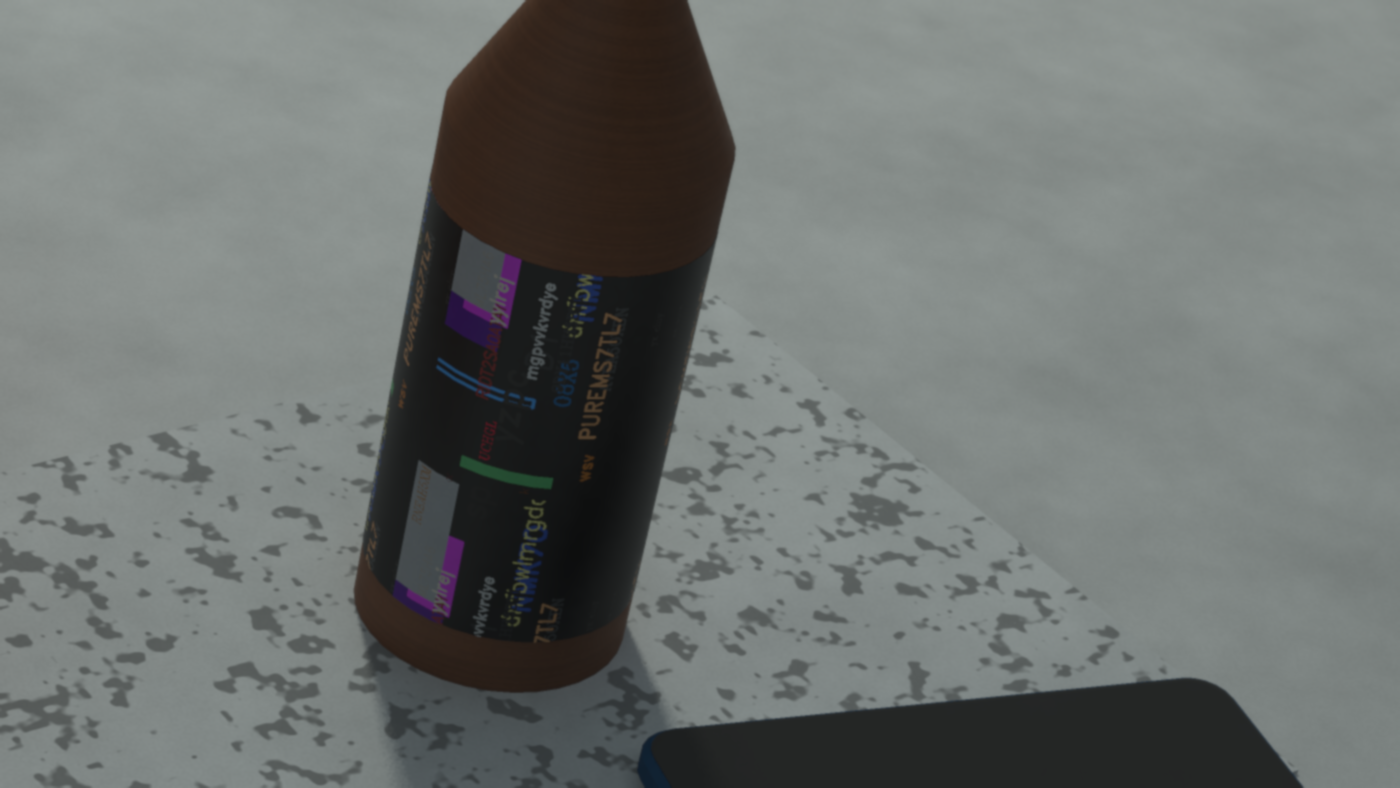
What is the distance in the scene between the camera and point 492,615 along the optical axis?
0.881 meters

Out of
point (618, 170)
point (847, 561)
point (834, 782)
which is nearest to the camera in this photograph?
point (618, 170)

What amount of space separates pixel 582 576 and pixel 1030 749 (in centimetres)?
11.6

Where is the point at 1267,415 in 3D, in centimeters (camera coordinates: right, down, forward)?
(16.1, 0.6, 107.6)

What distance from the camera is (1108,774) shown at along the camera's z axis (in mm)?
900

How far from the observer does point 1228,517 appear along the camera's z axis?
1.025 metres

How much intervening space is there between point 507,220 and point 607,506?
0.080m

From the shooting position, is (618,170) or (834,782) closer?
(618,170)

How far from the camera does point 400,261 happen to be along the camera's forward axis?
1.052 m

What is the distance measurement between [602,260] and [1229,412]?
0.298m

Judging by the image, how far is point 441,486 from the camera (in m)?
0.869

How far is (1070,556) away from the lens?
994 mm

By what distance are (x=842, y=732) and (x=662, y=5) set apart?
0.183 meters

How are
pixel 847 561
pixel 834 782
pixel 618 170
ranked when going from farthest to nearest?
pixel 847 561, pixel 834 782, pixel 618 170

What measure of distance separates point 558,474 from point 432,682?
0.066 m

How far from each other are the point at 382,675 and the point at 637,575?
0.066 metres

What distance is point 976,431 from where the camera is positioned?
1.037 m

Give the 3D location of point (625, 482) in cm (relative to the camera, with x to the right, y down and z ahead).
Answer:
(-1.7, 2.0, 87.2)

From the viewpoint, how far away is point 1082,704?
0.922m

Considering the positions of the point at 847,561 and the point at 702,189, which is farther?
the point at 847,561

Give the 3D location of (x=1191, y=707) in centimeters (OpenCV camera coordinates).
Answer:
(12.0, 7.7, 93.0)

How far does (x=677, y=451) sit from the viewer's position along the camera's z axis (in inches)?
39.22
